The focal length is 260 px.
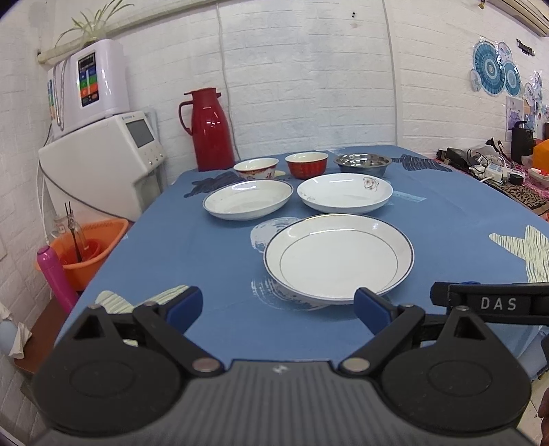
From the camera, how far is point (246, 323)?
24.8cm

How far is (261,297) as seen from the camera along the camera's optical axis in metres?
0.282

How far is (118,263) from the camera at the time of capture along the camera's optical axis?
0.369m

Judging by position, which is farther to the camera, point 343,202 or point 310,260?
point 343,202

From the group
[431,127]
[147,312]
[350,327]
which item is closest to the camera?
[147,312]

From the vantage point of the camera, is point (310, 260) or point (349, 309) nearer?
point (349, 309)

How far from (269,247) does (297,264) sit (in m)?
0.040

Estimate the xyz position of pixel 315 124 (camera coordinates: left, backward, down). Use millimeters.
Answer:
(-123, -935, -405)

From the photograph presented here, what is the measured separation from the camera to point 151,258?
37.7 cm

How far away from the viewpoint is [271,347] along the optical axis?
21.9 cm

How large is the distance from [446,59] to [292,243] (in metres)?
1.215

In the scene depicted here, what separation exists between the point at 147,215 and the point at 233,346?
0.459m

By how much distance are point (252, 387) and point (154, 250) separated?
407 mm

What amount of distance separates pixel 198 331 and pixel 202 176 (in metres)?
0.660

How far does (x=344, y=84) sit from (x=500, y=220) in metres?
0.773

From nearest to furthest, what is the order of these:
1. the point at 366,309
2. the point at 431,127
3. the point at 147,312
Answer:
the point at 147,312 → the point at 366,309 → the point at 431,127

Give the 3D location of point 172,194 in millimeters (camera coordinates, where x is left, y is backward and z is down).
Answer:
(316, -675, -97)

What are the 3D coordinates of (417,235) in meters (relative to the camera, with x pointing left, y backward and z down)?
(-0.204, -0.354, 0.011)

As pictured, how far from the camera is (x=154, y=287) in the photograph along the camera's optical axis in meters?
0.309

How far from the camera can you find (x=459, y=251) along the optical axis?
0.303 metres

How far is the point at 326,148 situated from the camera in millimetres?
983

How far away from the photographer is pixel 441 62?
32.73 inches

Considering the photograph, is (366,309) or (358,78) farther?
(358,78)
